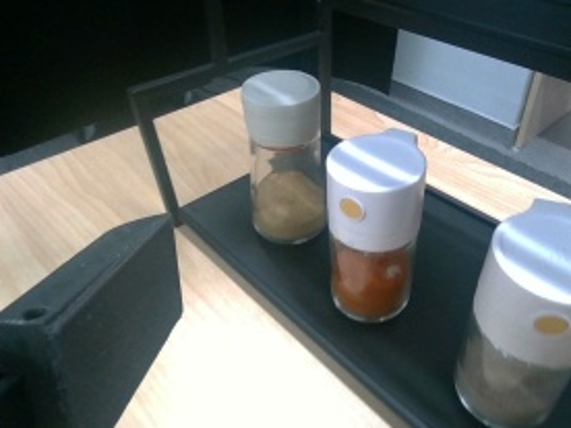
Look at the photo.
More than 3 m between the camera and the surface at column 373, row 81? No.
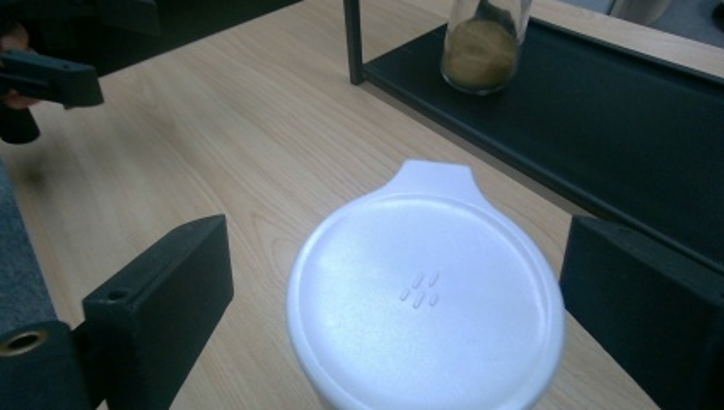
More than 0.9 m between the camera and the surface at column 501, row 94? No.
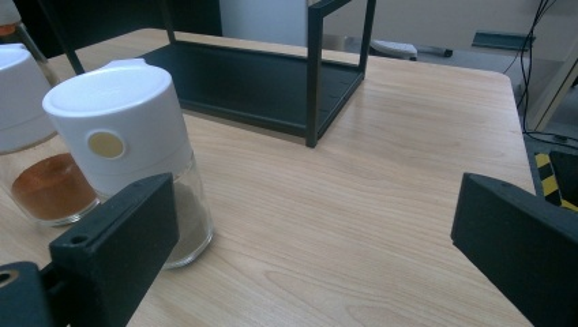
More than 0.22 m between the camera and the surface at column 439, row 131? Yes.
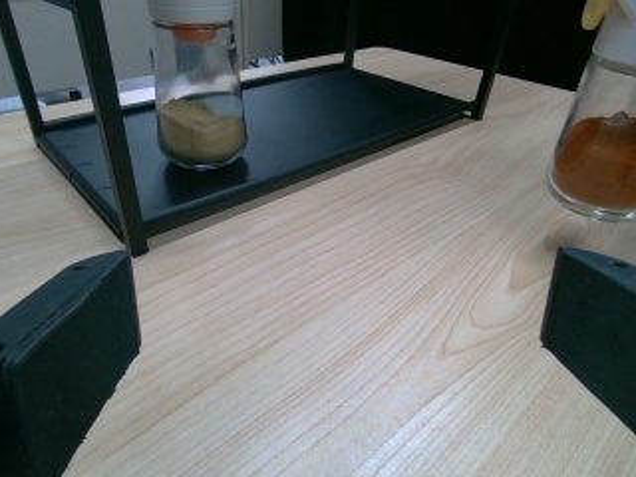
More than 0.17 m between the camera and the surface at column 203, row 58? Yes.
